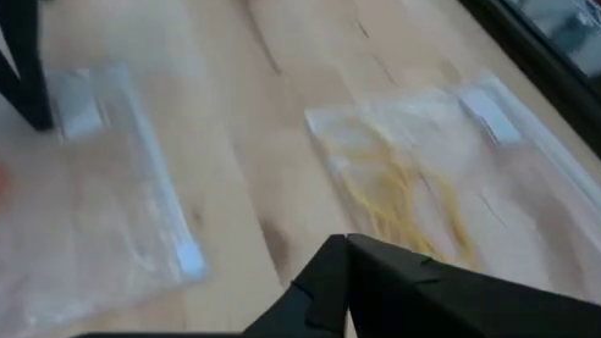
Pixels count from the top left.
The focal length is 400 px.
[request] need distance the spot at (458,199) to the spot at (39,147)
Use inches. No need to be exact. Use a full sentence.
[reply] The direct distance between the spot at (458,199) and the spot at (39,147) works out to 9in.
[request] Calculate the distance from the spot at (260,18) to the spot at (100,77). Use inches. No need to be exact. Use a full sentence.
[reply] The segment joining the spot at (260,18) and the spot at (100,77) has a length of 5in.
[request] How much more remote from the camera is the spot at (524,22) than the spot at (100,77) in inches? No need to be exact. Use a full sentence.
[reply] The front-to-back separation from the spot at (100,77) back to the spot at (524,22) is 2in.
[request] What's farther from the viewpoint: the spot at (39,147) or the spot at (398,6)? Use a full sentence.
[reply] Of the spot at (39,147) and the spot at (398,6), the one sitting further away is the spot at (398,6).
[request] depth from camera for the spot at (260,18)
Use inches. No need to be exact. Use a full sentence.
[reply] The distance from the camera to the spot at (260,18) is 12in.
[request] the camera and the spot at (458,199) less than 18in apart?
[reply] yes
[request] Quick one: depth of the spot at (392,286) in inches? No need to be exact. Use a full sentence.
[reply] The distance from the camera to the spot at (392,286) is 3in.
